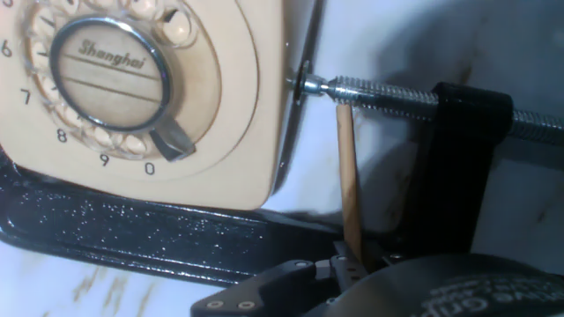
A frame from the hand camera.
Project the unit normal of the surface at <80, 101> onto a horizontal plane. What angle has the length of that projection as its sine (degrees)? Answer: 26 deg
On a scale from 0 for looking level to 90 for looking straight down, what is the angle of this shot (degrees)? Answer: 86 deg
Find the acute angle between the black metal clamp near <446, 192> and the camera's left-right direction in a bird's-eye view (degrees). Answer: 81 deg
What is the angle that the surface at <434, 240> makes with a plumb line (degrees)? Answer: 83 deg
